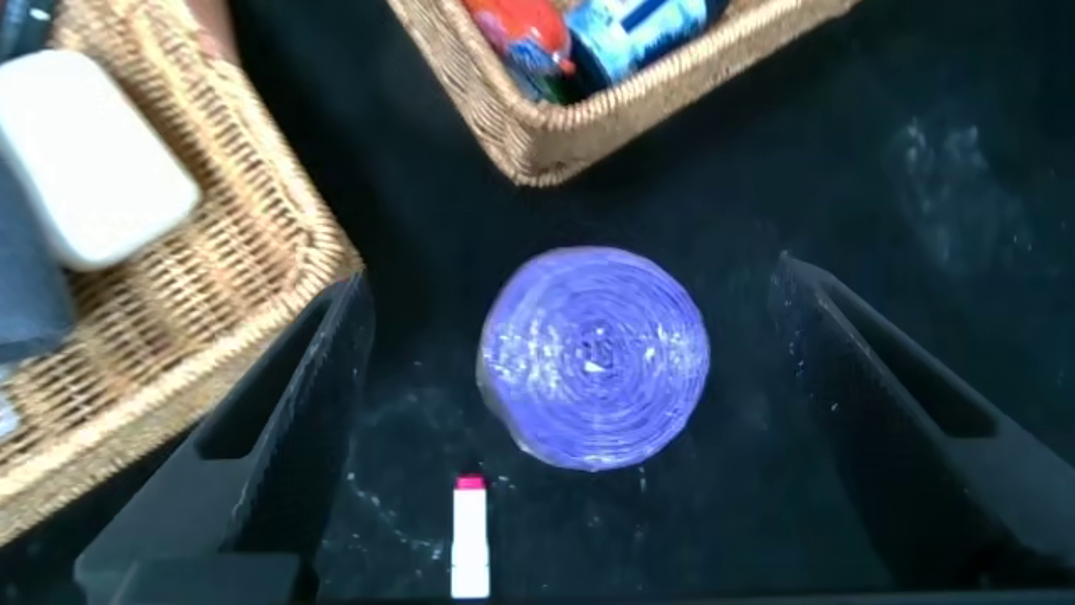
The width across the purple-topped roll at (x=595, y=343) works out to 6.2 cm.
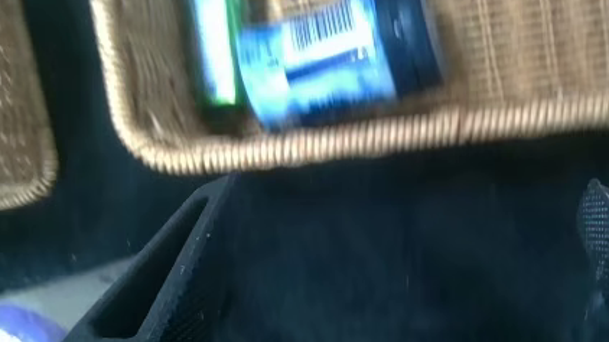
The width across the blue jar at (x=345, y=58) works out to 4.1 cm.
